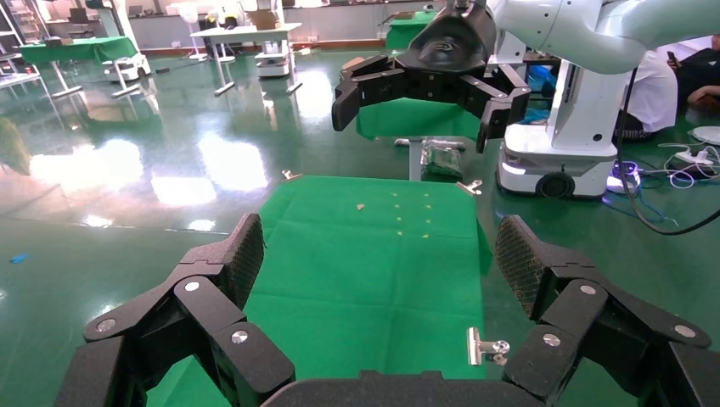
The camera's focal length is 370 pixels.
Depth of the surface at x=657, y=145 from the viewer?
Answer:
2.62 metres.
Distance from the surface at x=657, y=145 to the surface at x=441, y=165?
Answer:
1.61 metres.
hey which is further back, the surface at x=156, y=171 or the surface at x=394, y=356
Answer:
The surface at x=156, y=171.
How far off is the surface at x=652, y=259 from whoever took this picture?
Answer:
1.67 metres.
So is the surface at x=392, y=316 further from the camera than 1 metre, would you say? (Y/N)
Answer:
N.
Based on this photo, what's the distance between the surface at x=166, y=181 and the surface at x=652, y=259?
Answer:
2.95 metres.
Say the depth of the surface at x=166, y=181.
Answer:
2.67 metres.
